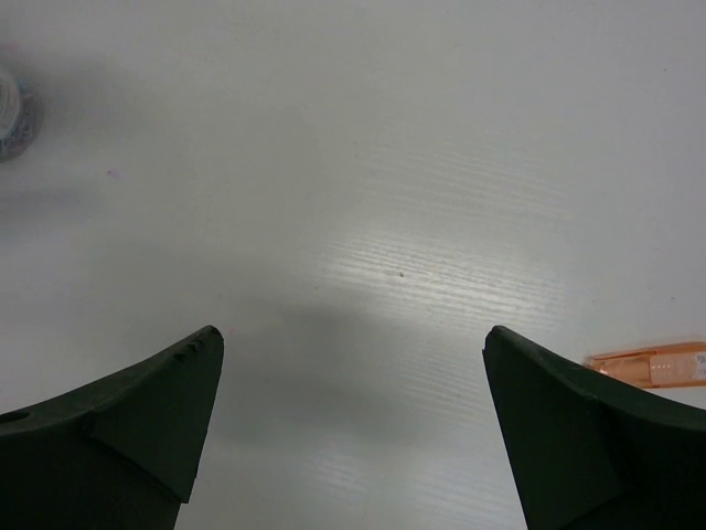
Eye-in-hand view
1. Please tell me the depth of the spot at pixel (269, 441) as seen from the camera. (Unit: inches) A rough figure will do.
about 11 in
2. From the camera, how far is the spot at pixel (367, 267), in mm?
about 279 mm
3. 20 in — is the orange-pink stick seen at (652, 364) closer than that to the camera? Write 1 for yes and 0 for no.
1
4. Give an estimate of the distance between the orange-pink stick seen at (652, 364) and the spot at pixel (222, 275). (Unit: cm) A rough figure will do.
about 28 cm
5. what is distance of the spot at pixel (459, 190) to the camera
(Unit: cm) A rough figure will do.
about 28 cm
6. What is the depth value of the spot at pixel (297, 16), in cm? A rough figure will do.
about 29 cm
